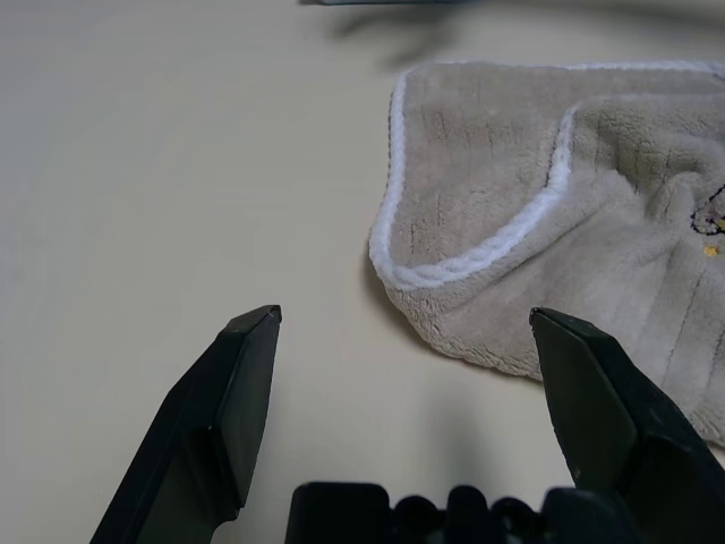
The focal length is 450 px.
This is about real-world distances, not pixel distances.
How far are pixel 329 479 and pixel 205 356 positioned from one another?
93mm

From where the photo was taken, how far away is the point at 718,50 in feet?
1.098

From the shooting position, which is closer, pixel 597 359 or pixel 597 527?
pixel 597 527

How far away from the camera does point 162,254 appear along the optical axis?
0.240 m

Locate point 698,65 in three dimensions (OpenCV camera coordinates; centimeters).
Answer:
(24.7, -15.8, 32.4)

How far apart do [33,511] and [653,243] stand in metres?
0.294

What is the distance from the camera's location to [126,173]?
0.288 m

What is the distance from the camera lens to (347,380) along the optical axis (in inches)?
7.28

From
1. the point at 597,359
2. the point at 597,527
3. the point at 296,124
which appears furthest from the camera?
the point at 296,124

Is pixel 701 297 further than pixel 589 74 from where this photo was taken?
No

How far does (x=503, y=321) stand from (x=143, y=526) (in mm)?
164

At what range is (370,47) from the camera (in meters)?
0.376

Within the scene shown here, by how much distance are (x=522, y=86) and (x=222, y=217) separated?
23.1 cm

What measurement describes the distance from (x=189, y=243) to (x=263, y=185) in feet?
0.187

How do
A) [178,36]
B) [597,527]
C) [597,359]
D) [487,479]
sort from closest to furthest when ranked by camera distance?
[597,527], [597,359], [487,479], [178,36]

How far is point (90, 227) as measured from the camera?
0.849ft

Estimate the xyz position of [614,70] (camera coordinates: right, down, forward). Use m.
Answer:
(0.186, -0.154, 0.326)

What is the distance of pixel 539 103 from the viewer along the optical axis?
0.305 metres

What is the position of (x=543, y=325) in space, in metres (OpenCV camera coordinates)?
(0.046, 0.012, 0.113)

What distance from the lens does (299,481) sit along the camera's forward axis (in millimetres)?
163

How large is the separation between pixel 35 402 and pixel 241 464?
0.158 meters

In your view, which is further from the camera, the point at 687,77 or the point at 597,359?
the point at 687,77

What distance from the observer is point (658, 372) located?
18.1 centimetres
